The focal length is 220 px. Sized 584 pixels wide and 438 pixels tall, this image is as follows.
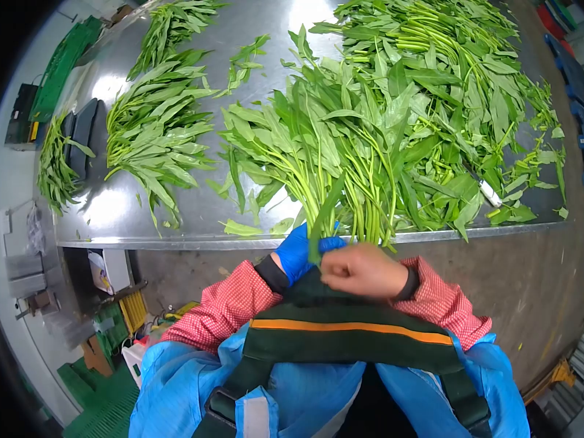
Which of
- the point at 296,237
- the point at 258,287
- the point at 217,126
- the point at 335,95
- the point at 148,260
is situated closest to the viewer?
the point at 258,287

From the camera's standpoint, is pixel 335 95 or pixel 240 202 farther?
pixel 240 202

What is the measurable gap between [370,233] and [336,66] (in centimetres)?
37.8

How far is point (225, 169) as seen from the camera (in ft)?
1.586

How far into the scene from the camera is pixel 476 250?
3.152 feet

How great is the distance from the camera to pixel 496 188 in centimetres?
38.4

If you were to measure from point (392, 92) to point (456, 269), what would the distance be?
117.9 centimetres

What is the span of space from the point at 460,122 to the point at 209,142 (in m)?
0.572

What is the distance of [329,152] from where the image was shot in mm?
391

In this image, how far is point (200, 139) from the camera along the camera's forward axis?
50.0cm

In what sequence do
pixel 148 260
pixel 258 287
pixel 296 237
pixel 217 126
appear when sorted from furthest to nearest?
1. pixel 148 260
2. pixel 217 126
3. pixel 296 237
4. pixel 258 287

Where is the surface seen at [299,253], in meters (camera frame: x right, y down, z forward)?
(0.011, 0.053, 0.339)

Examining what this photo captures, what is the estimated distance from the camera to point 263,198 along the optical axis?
1.577 feet

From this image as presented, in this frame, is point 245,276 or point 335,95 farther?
point 335,95

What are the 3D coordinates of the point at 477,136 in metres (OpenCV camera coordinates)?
(0.411, -0.196, 0.351)

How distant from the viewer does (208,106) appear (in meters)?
0.493

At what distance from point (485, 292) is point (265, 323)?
1.472 meters

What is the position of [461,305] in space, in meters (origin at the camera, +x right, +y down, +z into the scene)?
(0.261, 0.134, 0.254)

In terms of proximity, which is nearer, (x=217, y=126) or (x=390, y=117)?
(x=390, y=117)

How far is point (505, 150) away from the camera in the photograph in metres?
0.367

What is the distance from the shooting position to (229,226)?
50.4cm

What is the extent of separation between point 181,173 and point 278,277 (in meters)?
0.373

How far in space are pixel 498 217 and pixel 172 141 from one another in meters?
0.845
